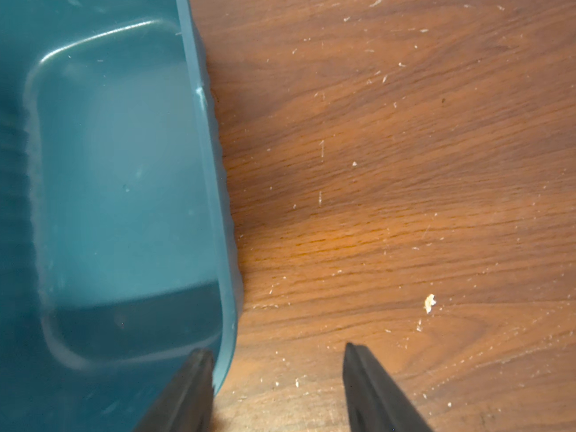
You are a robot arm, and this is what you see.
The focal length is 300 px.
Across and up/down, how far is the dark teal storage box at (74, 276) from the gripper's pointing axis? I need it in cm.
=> 13.3 cm to the left, 5.0 cm down
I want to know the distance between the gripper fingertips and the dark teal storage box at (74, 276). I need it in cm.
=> 17.1 cm
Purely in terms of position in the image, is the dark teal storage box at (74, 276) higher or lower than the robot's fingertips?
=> higher
